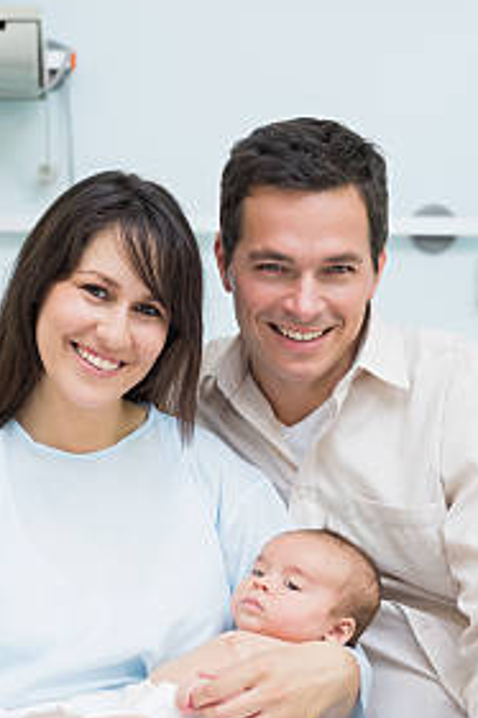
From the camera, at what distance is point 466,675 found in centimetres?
166

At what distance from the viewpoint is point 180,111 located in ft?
9.56

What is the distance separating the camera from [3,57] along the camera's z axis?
2.58m

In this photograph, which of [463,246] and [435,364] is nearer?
[435,364]

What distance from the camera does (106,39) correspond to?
290 cm

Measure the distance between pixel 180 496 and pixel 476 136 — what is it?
1656mm

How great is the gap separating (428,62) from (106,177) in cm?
159

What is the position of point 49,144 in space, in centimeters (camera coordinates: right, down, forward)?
(-45, -51, 286)

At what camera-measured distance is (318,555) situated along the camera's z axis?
1.58 metres

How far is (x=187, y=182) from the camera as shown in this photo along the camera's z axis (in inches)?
114

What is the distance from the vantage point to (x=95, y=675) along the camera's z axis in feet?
4.93

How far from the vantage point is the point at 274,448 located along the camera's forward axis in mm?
1889

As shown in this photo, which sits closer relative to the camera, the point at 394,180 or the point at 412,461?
the point at 412,461

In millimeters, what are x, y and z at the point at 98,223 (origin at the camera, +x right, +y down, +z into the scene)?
(-185, -178, 1566)

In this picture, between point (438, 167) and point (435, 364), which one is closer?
point (435, 364)

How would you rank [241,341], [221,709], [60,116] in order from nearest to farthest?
1. [221,709]
2. [241,341]
3. [60,116]

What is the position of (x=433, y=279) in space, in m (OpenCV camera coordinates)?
(0.47, -0.19, 2.93)

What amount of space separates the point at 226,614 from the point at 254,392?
43cm

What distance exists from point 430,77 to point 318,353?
143cm

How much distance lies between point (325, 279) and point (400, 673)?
58 centimetres

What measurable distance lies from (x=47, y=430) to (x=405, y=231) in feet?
4.75

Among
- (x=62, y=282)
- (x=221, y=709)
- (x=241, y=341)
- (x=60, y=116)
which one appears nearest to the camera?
(x=221, y=709)

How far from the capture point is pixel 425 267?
9.59 ft
